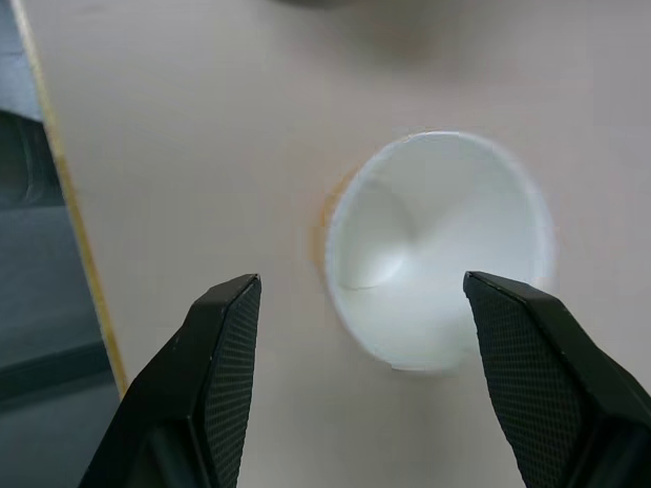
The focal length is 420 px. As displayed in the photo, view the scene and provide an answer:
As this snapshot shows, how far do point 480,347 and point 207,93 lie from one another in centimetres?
17.3

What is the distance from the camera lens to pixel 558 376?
66mm

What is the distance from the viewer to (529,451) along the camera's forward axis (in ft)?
0.24

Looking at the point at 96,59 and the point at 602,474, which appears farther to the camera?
the point at 96,59

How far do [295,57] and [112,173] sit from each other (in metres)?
0.11

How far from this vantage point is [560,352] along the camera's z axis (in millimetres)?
67

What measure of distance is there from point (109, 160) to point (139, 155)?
14 mm

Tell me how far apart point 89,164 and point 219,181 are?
61mm

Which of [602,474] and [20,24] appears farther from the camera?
[20,24]

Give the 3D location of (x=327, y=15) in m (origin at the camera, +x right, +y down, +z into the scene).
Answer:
(0.001, -0.115, 0.207)

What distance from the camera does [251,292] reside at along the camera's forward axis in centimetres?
9.3

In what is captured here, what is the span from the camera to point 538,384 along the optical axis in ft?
0.23

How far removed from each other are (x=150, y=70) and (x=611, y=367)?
0.21m

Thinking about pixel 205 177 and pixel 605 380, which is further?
pixel 205 177

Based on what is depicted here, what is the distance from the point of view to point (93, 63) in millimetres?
191

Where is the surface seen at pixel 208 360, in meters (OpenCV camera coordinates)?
(-0.018, 0.018, 0.065)

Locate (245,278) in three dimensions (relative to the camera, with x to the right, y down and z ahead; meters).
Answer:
(-0.019, 0.008, 0.097)

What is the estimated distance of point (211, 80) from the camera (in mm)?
203

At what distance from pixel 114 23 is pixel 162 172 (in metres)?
0.07

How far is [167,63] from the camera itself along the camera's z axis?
0.20 meters

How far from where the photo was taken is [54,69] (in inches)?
7.36
